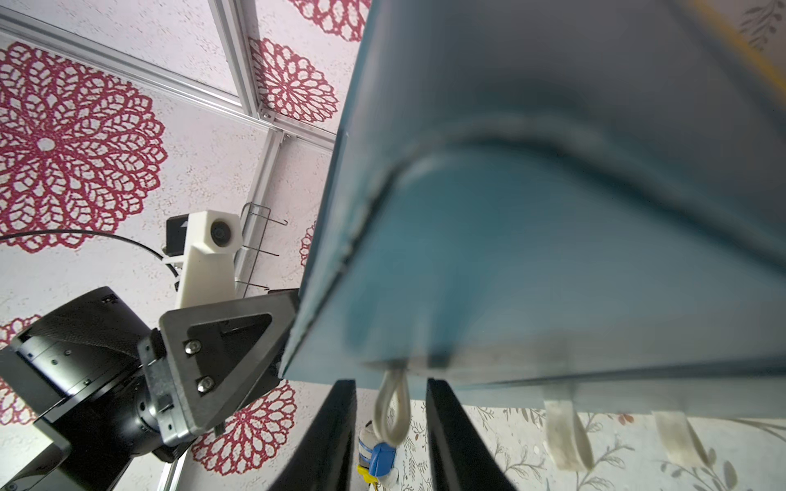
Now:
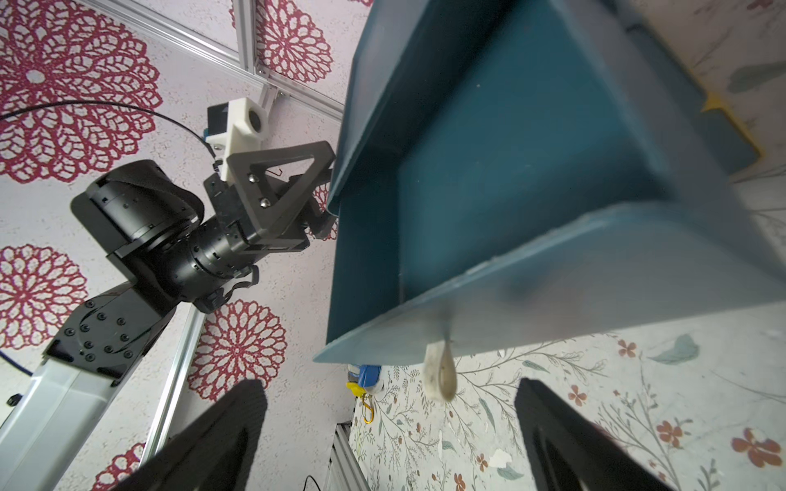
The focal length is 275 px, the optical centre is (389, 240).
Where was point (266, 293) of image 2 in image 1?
hidden
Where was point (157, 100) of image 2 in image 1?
[162, 155]
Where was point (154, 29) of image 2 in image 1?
[158, 84]
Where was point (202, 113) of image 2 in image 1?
[207, 164]
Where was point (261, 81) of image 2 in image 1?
[267, 125]
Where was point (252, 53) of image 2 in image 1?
[253, 99]
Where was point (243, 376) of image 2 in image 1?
[250, 443]
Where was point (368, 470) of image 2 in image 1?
out of view
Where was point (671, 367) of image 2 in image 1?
out of view
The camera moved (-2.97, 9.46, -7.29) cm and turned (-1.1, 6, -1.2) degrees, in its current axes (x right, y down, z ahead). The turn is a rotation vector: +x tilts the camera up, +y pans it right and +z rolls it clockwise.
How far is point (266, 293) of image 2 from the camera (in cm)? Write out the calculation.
Same point in image 1: hidden, so can't triangulate
Depth ≈ 66.0 cm
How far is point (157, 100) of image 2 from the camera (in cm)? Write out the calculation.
Same point in image 1: (162, 155)
Lens distortion: small, but non-square pixels can throw off triangulation
Depth ≈ 59.6 cm
